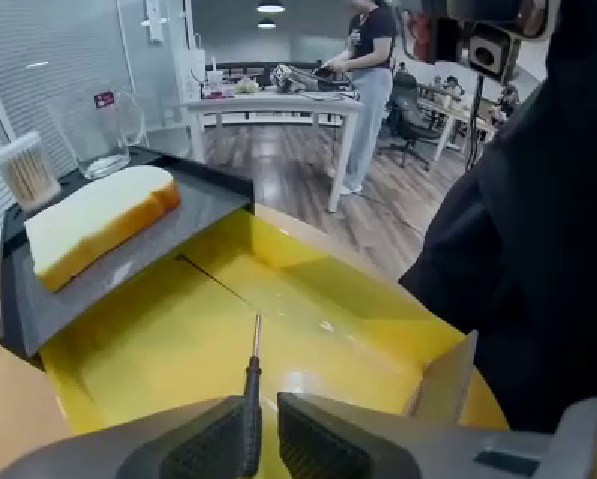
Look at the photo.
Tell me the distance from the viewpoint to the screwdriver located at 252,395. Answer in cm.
11.9cm.
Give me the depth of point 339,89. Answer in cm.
135.5cm.
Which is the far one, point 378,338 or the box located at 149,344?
Point 378,338.
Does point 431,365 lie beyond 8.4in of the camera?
Nope.
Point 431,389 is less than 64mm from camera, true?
Nope.
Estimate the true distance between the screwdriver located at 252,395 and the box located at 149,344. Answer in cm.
8.9cm.
